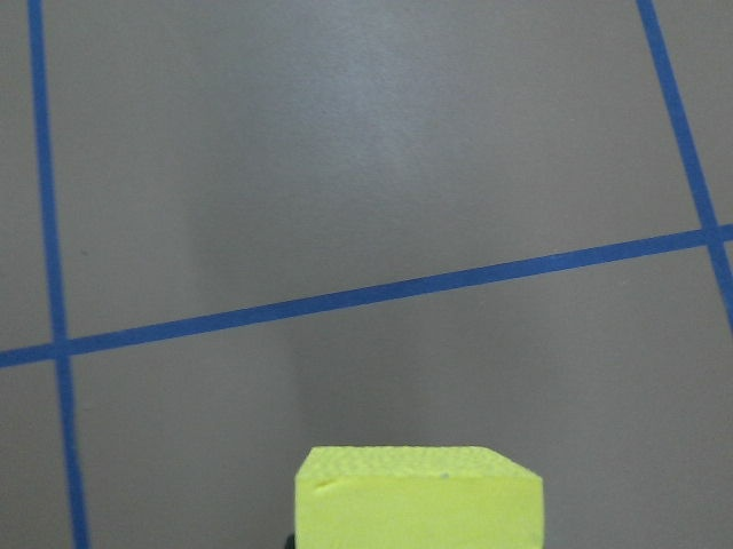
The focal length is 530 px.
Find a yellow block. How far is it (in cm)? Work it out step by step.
Position in the image: (380, 496)
Edge pixels: (296, 498), (542, 498)
Size in the image = 542 - 296 = 246 px
Actual size ≈ 5.8 cm
Depth = focal length · actual size / size in the image = 530 · 5.8 / 246 = 12.5 cm
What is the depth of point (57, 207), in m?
0.34
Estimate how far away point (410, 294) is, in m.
0.32
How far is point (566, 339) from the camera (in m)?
0.31
